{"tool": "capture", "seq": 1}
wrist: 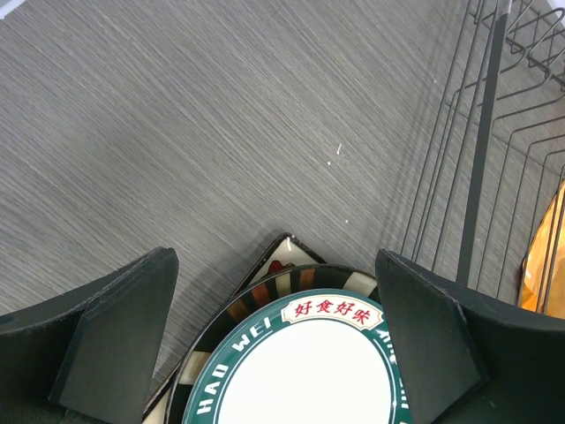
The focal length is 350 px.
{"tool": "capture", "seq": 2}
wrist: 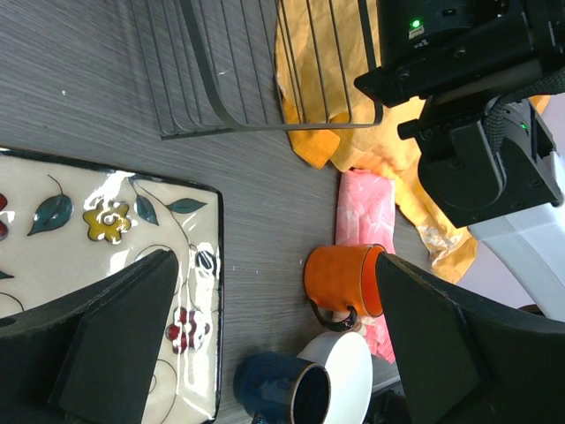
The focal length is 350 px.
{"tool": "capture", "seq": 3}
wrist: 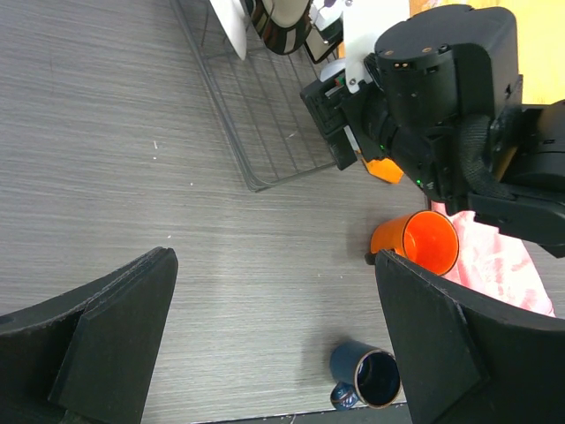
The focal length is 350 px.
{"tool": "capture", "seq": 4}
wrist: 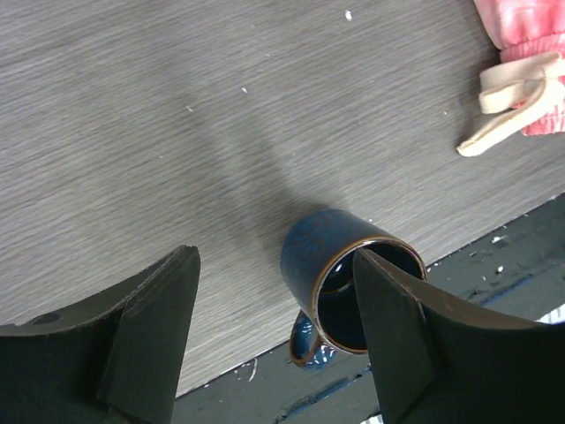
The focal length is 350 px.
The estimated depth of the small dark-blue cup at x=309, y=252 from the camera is 186 mm.
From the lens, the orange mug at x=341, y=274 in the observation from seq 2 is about 417 mm away.
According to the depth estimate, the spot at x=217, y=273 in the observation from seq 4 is 230 mm from the camera.
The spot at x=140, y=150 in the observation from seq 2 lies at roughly 285 mm from the camera.
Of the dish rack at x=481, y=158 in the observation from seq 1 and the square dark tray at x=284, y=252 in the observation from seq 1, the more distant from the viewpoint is the square dark tray.
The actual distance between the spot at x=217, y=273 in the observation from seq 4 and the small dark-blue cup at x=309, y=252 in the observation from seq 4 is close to 75 mm.
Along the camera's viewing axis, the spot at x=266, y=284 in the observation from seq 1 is 247 mm out.
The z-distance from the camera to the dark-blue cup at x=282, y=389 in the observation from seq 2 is 307 mm.
